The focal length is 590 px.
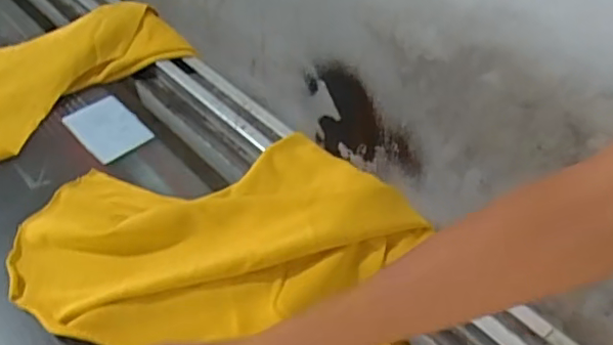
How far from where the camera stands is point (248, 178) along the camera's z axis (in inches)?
25.39

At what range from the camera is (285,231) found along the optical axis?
58.0 cm

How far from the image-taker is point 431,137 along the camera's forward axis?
1.435 m

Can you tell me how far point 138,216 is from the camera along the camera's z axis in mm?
608

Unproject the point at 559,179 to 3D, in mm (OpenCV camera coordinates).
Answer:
(158, 5, 375)

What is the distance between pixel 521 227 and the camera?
377 mm

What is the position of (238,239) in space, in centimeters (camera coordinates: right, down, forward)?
(-6.8, 6.7, 58.1)

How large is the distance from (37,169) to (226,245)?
0.281 metres

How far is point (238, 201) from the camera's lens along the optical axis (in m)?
0.611

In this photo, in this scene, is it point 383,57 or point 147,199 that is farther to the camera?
point 383,57

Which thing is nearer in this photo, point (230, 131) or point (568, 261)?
point (568, 261)

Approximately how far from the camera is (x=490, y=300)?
1.273 ft

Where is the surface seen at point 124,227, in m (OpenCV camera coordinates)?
(-0.190, 0.058, 0.600)

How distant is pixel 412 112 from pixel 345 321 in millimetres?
1042

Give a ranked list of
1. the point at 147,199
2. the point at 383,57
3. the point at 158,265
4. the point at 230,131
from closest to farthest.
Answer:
1. the point at 158,265
2. the point at 147,199
3. the point at 230,131
4. the point at 383,57

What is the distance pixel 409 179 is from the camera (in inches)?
60.71

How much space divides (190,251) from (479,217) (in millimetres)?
298

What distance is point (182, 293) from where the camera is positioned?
55.3 centimetres

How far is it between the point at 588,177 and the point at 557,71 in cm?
79.1

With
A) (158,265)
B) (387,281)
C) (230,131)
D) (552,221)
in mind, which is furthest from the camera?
(230,131)

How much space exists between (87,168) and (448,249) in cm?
47.2

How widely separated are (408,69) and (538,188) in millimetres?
1052

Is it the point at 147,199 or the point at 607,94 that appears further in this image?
the point at 607,94
